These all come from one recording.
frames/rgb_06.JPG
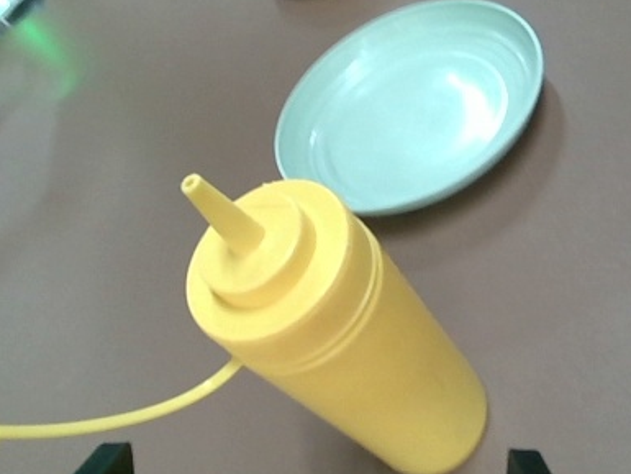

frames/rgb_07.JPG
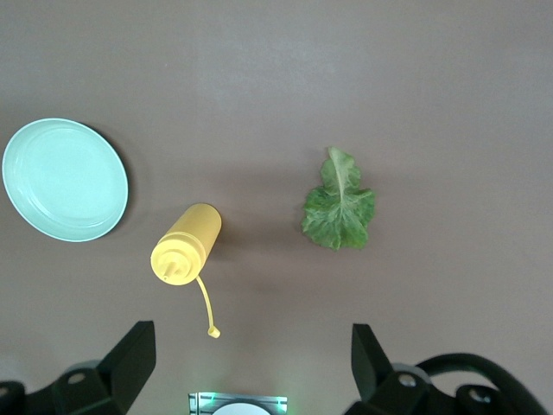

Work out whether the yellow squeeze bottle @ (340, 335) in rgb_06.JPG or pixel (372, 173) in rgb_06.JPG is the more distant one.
Pixel (372, 173) in rgb_06.JPG is more distant.
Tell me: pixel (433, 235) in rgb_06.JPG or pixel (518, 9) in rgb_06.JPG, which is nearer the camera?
Pretty sure it's pixel (433, 235) in rgb_06.JPG.
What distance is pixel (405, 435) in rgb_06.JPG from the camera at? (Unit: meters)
0.258 m from the camera.
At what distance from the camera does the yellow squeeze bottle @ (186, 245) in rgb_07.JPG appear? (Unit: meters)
It's 0.399 m away.
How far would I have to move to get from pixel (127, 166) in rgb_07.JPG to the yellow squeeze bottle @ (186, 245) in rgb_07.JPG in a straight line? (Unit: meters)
approx 0.225 m
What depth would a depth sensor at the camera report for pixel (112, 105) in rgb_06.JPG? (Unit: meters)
I'd say 0.692 m.
